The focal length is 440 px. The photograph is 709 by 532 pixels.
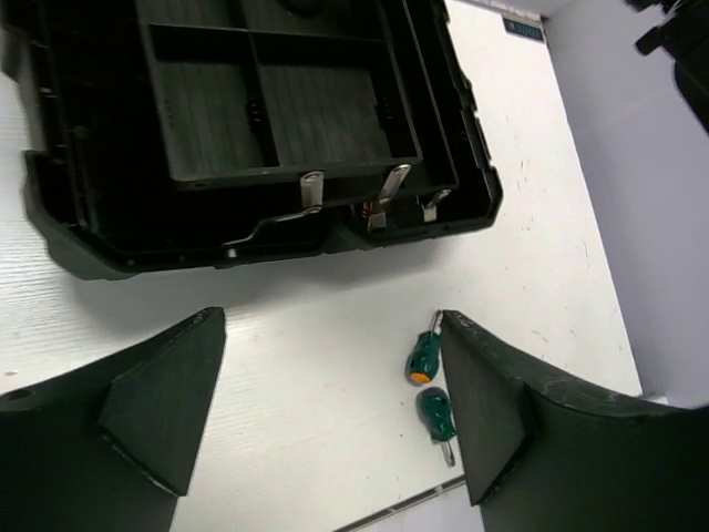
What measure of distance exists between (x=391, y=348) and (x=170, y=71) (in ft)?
1.21

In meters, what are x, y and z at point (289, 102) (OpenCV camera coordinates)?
(-0.036, -0.106, 0.275)

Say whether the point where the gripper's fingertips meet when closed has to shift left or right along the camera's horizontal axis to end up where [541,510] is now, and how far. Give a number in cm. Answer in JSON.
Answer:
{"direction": "right", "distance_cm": 3.9}

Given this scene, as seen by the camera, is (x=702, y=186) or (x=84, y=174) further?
(x=702, y=186)

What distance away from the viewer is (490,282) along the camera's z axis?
61.0cm

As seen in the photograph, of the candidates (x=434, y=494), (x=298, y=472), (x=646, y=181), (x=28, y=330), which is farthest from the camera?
(x=646, y=181)

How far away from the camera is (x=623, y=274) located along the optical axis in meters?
0.79

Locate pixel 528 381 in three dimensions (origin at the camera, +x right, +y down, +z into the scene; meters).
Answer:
(0.035, 0.021, 0.083)

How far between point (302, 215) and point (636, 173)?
0.70 metres

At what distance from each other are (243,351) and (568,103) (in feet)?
2.60

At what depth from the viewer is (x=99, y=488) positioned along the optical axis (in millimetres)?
76

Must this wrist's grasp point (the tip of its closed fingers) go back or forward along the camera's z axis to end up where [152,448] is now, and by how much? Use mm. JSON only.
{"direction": "back", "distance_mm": 54}

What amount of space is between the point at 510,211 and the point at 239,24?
0.51 m

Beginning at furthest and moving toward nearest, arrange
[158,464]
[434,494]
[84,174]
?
1. [434,494]
2. [84,174]
3. [158,464]

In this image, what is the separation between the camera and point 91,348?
36.8 cm

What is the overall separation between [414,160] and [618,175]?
682mm

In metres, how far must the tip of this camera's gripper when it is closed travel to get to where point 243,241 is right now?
0.17

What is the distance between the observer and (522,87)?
74.9 centimetres

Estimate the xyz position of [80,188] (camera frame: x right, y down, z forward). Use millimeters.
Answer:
(-147, -45, 238)

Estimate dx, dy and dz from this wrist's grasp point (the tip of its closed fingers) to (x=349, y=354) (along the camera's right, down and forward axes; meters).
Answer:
(0.009, 0.076, 0.333)

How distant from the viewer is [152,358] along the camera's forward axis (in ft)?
0.32

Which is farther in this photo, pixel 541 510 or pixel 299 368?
pixel 299 368

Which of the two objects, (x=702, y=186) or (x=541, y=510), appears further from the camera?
(x=702, y=186)

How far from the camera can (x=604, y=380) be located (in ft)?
2.25

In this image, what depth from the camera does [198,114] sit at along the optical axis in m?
0.25

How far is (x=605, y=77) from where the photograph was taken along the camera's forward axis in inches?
30.93
